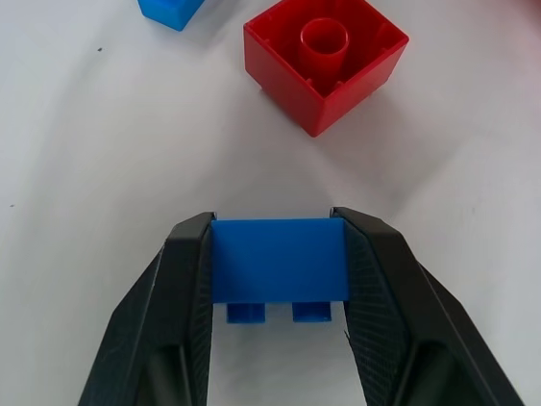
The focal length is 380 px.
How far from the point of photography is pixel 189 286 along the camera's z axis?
6.7cm

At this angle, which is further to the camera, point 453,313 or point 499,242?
point 499,242

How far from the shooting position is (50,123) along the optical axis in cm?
11.8

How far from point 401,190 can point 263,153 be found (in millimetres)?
42

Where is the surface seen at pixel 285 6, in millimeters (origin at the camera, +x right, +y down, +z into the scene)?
(4, -55, 105)

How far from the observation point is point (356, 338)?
0.270ft

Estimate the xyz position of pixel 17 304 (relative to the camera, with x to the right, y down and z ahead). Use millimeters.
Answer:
(-69, 28, 101)

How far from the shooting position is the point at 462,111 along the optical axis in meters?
0.121

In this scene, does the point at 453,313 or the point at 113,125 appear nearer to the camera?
the point at 453,313

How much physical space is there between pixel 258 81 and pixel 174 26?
3.7 centimetres

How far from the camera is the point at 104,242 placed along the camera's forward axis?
10.7 cm

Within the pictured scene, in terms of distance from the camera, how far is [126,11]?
0.432 feet

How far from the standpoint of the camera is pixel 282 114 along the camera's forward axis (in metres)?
0.120

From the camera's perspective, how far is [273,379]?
91mm

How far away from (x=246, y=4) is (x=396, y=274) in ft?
0.361

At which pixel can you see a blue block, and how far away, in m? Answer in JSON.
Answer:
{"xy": [280, 263], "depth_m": 0.087}

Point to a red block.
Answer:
(324,50)

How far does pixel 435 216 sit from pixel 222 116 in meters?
0.071
